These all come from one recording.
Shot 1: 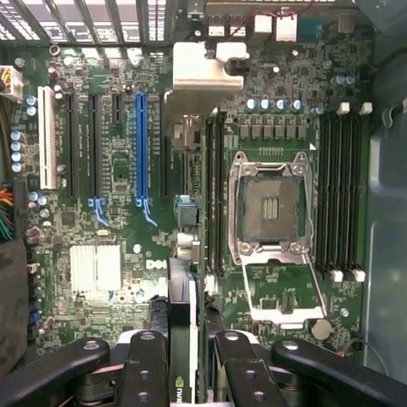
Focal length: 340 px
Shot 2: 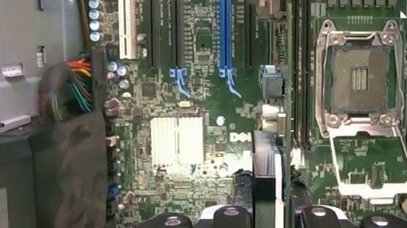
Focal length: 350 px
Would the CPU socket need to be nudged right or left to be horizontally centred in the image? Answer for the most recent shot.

left

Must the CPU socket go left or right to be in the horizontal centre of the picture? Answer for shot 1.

left

